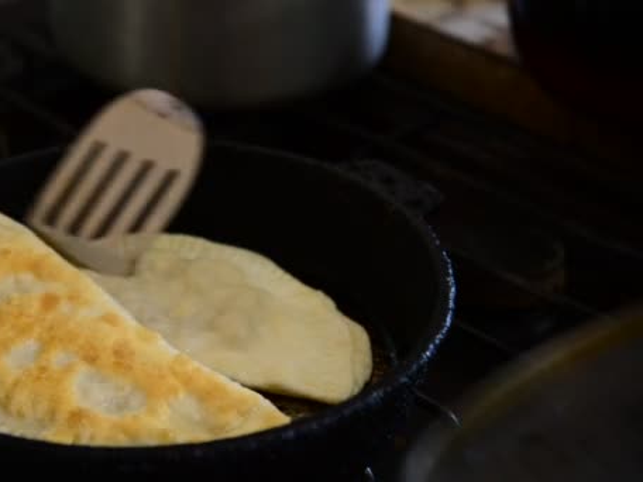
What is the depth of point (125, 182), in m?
0.997
